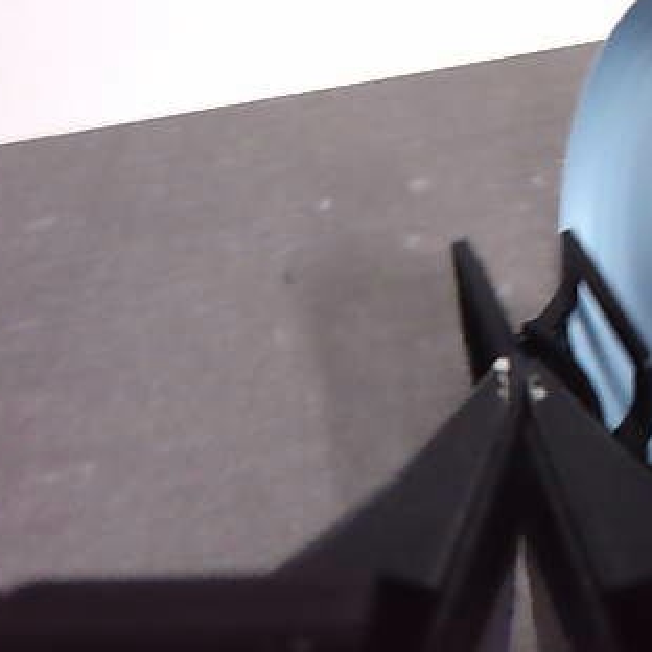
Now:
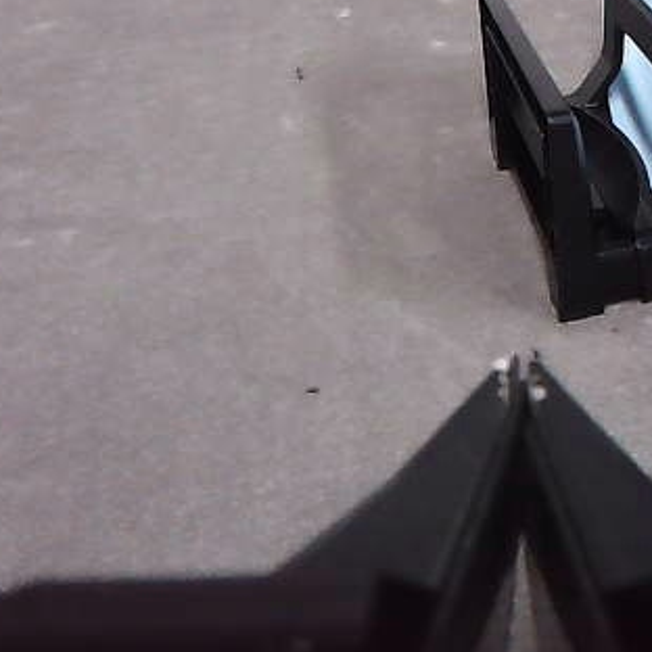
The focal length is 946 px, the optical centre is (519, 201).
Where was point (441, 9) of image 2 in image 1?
[414, 200]
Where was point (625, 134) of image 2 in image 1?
[584, 368]
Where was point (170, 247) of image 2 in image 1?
[183, 481]
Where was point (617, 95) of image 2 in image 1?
[575, 329]
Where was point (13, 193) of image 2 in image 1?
[34, 422]
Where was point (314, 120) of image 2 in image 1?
[305, 332]
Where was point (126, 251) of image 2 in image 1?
[143, 487]
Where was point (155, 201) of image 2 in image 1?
[166, 429]
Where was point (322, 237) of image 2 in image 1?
[320, 466]
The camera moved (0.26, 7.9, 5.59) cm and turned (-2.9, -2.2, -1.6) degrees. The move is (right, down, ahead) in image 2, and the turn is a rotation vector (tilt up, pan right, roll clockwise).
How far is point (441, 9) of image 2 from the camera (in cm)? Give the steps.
Same point in image 1: (414, 200)
Lens distortion: small
With the camera's turn undone = (414, 200) rotated by (2.9, 2.2, 1.6) degrees = (451, 150)
Shift in y = 150 − 9 = 141 px
Pixels from centre = 150 − 201 = -51 px
Depth = (focal length × move down − pixels from centre × move ahead) / shift = (946 × 7.9 − (-51) × 5.59) / 141 = (7473.4 − (-285.09)) / 141 = 7758.49 / 141 = 55.0 cm
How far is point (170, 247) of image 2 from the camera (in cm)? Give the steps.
Same point in image 1: (183, 481)
Lens distortion: small
With the camera's turn undone = (183, 481) rotated by (2.9, 2.2, 1.6) degrees = (221, 418)
Shift in y = 418 − 247 = 171 px
Pixels from centre = 418 − 201 = 217 px
Depth = (focal length × move down − pixels from centre × move ahead) / shift = (946 × 7.9 − 217 × 5.59) / 171 = (7473.4 − 1213.03) / 171 = 6260.37 / 171 = 36.6 cm
